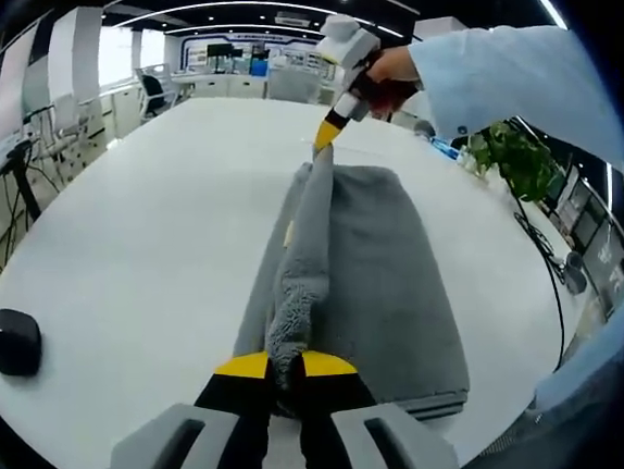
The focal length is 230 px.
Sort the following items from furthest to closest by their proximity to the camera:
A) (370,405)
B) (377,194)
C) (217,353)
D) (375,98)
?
(377,194) > (375,98) > (217,353) > (370,405)

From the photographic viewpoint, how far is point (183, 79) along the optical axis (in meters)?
2.109

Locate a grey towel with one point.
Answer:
(389, 278)

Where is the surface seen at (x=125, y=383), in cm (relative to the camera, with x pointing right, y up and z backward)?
(-12.4, -9.9, -9.2)

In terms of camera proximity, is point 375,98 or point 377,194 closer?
point 375,98

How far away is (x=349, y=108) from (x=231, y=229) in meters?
0.202

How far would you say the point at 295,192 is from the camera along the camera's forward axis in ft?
0.999

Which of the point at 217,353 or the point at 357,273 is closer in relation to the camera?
the point at 217,353

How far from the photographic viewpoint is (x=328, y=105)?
98.24 inches

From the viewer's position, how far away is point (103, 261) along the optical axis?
0.506ft

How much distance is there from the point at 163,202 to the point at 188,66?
6.952 meters

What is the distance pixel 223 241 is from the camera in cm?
21.2

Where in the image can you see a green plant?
(514, 156)

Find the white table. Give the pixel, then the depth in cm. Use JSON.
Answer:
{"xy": [161, 233], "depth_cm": 20.1}

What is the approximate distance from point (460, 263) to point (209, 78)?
3019 mm

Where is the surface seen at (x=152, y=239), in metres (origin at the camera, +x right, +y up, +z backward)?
(-0.159, -0.003, -0.192)

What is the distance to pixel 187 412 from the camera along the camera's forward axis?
0.155ft

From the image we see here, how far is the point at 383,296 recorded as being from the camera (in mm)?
175

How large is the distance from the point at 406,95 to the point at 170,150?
409mm

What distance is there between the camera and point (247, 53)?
424.3cm
